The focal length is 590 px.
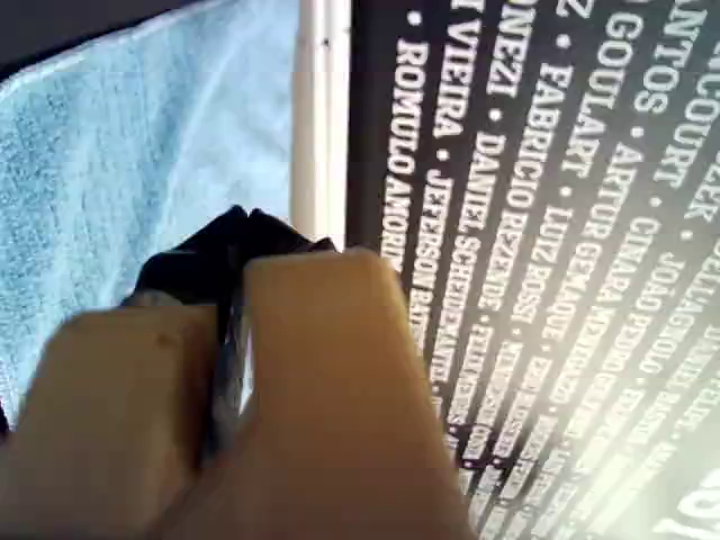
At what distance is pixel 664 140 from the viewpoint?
21.79 inches

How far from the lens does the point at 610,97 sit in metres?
0.538

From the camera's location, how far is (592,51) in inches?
20.19

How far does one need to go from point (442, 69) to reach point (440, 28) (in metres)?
0.038

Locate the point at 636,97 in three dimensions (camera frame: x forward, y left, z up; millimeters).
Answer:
(532, -272, 164)

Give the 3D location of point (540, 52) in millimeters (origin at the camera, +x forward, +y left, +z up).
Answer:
(524, -182, 201)

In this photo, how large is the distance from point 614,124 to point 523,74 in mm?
100

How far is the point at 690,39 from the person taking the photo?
1.599 ft

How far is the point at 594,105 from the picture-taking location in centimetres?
54.7

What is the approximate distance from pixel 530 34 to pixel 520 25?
1.2 cm

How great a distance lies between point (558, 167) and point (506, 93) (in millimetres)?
98

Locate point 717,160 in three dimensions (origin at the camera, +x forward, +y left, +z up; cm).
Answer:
(55.3, -35.9, 11.1)

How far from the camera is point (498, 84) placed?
1.820ft

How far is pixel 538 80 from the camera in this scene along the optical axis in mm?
543

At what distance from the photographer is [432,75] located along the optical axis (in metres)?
0.564

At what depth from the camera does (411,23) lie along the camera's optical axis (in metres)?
0.533

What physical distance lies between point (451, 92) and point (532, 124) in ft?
0.278

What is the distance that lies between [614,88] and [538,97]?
0.215 ft
